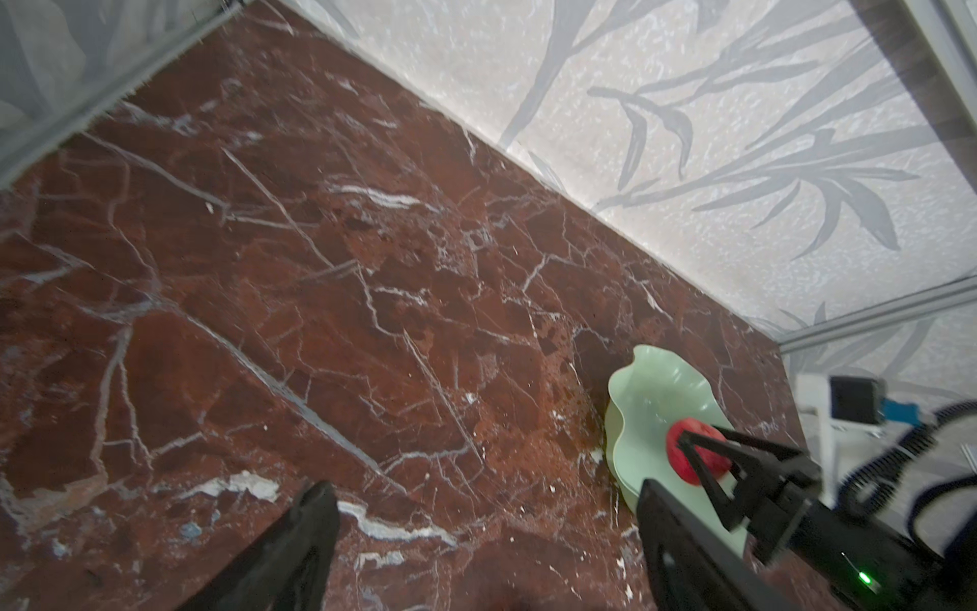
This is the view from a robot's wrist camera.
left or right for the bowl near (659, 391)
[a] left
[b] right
[b]
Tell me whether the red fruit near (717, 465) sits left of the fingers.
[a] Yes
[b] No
[b]
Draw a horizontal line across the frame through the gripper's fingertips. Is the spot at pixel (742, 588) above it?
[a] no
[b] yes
[a]
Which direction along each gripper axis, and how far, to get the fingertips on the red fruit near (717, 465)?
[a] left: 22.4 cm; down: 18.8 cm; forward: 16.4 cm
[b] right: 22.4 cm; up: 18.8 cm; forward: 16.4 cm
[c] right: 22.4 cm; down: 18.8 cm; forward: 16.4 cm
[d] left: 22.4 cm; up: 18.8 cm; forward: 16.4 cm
[c]
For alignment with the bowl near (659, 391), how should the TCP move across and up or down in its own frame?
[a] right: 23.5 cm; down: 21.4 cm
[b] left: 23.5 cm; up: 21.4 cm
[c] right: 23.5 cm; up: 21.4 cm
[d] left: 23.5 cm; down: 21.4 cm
[a]
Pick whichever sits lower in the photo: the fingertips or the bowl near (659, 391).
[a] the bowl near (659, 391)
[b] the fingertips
[b]
